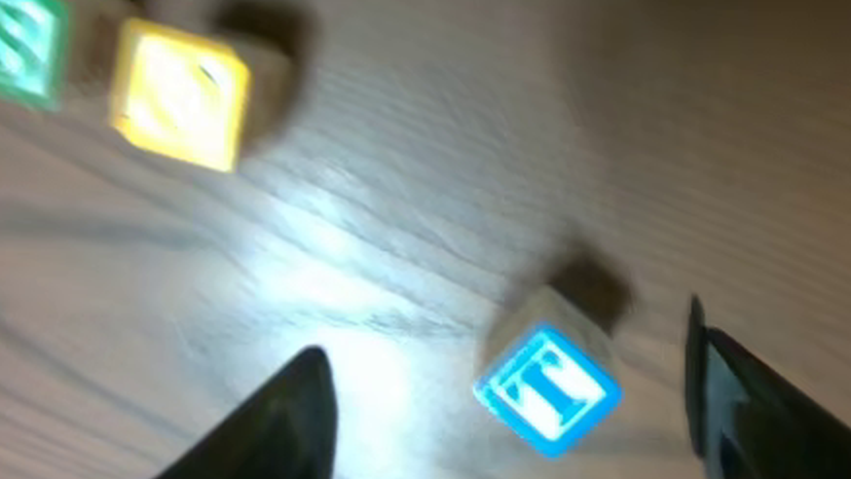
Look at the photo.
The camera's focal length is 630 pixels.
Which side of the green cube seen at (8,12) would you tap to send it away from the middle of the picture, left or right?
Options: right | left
right
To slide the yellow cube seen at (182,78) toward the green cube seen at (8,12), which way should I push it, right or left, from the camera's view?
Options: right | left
left
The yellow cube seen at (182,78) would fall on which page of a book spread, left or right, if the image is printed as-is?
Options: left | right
left
